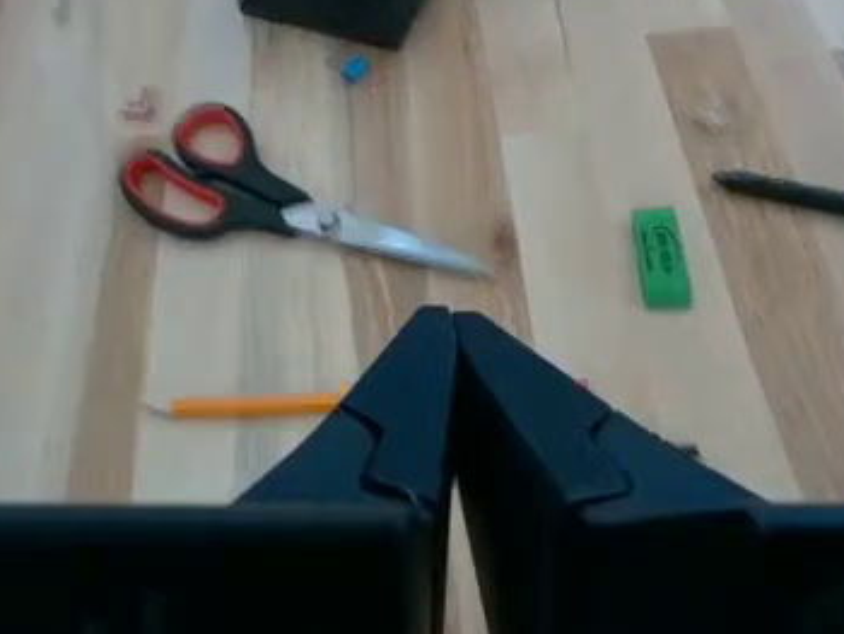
**Question:** Should a planner that only sees the left half of the picture be able to grasp the green eraser?
**Answer:** no

**Question:** Slicing the image top to bottom at a point between the green eraser and the scissors, would the green eraser be in the left or right half?
**Answer:** right

**Question:** If I add a logo on one half, which half makes it overlap the scissors, left or right?
**Answer:** left

